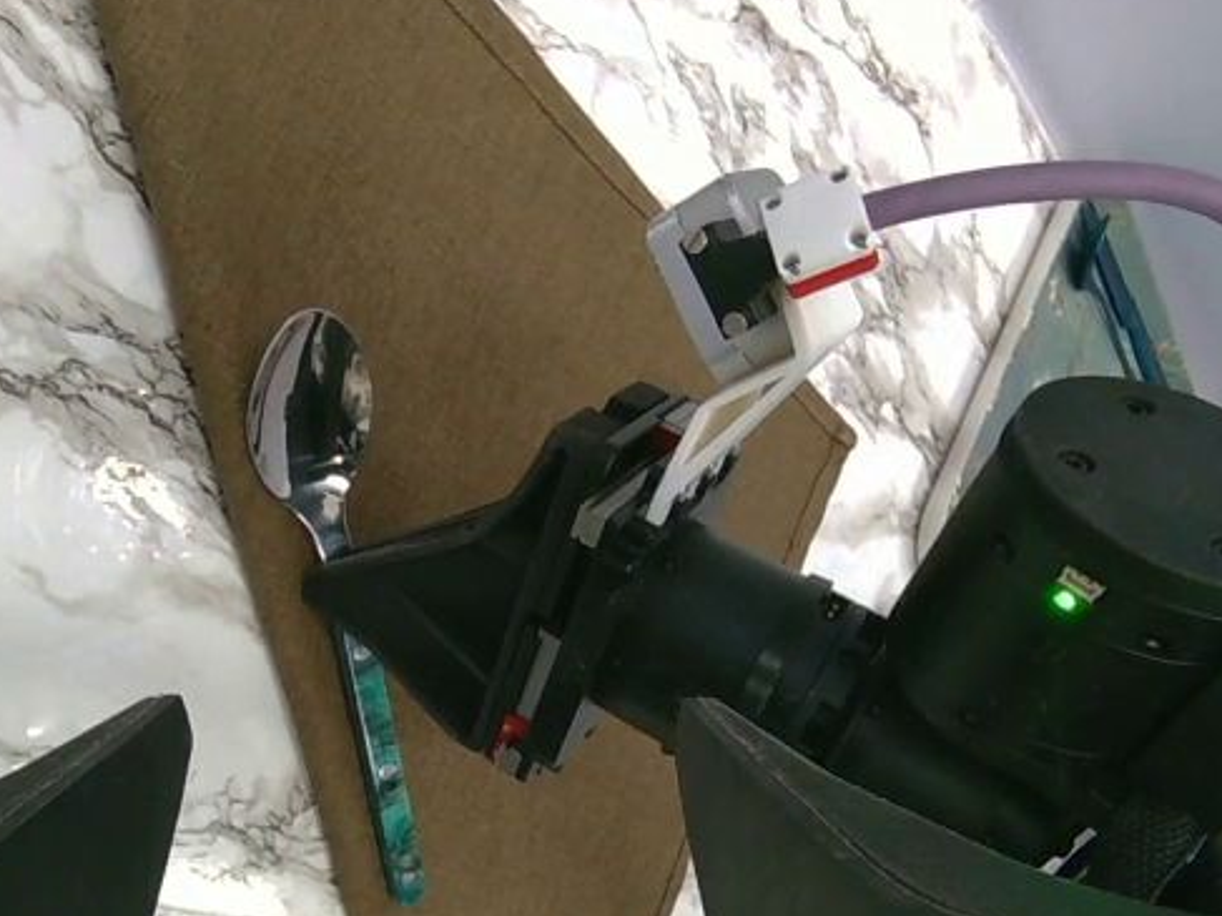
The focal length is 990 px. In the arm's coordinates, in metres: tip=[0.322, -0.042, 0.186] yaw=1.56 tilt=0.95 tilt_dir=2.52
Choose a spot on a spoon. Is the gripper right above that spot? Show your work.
Spoon: pixel (309, 397)
Spot straight below the gripper: (83, 597)
Error right in the image ≈ 0.062 m
Error up in the image ≈ 0.057 m
Image right, in the arm's axes = (cos(yaw), sin(yaw)) = (cos(1.56), sin(1.56)) = (0.011, 1.000)
Image up, in the arm's axes = (-sin(yaw), cos(yaw)) = (-1.000, 0.011)
Move = error right · image right + error up · image up = 0.062 · (0.011, 1.000) + 0.057 · (-1.000, 0.011) = (-0.056, 0.063) m
New position = tip + move = (0.322, -0.042) + (-0.056, 0.063) = (0.266, 0.021) m
Distance to move = √((-0.056)² + 0.063²) = 0.084 m
Lined up (within 0.02 m)? 0.084 ≥ 0.02, so no
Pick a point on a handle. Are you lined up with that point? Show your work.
Handle: pixel (360, 671)
Spot straight below the gripper: (83, 597)
Error right in the image ≈ 0.085 m
Error up in the image ≈ -0.032 m
Image right, in the arm's axes = (cos(yaw), sin(yaw)) = (cos(1.56), sin(1.56)) = (0.011, 1.000)
Image up, in the arm's axes = (-sin(yaw), cos(yaw)) = (-1.000, 0.011)
Move = error right · image right + error up · image up = 0.085 · (0.011, 1.000) + (-0.032) · (-1.000, 0.011) = (0.033, 0.085) m
New position = tip + move = (0.322, -0.042) + (0.033, 0.085) = (0.355, 0.043) m
Distance to move = √(0.033² + 0.085²) = 0.091 m
Lined up (within 0.02 m)? 0.091 ≥ 0.02, so no
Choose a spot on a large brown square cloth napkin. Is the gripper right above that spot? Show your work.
Large brown square cloth napkin: pixel (360, 146)
Spot straight below the gripper: (83, 597)
Error right in the image ≈ 0.092 m
Error up in the image ≈ 0.137 m
Image right, in the arm's axes = (cos(yaw), sin(yaw)) = (cos(1.56), sin(1.56)) = (0.011, 1.000)
Image up, in the arm's axes = (-sin(yaw), cos(yaw)) = (-1.000, 0.011)
Move = error right · image right + error up · image up = 0.092 · (0.011, 1.000) + 0.137 · (-1.000, 0.011) = (-0.136, 0.094) m
New position = tip + move = (0.322, -0.042) + (-0.136, 0.094) = (0.186, 0.052) m
Distance to move = √((-0.136)² + 0.094²) = 0.165 m
Lined up (within 0.02 m)? 0.165 ≥ 0.02, so no
